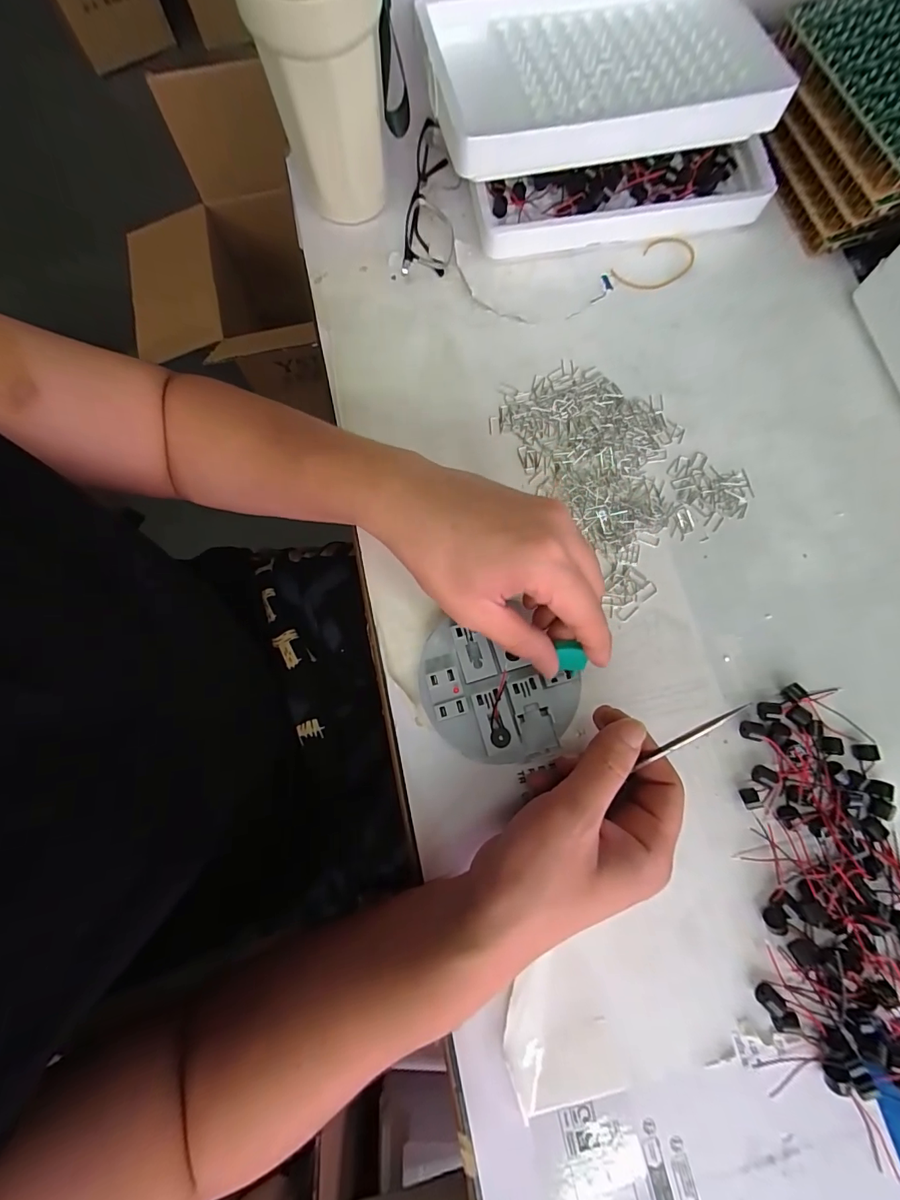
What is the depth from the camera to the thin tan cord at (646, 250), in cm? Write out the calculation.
Opposite edges: (623, 286), (687, 239)
True size across the view ≈ 6.7 cm
Apparent size = sqrt((687 - 623)^2 + (286 - 239)^2) = 79 px
Focal length ≈ 450 px
Distance = focal length * true size / apparent size = 450 * 6.7 / 79 = 38.2 cm
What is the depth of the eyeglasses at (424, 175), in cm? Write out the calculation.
Opposite edges: (435, 119), (423, 266)
True size across the view ≈ 12.3 cm
Apparent size = sqrt((435 - 423)^2 + (266 - 119)^2) = 147 px
Distance = focal length * true size / apparent size = 450 * 12.3 / 147 = 37.7 cm
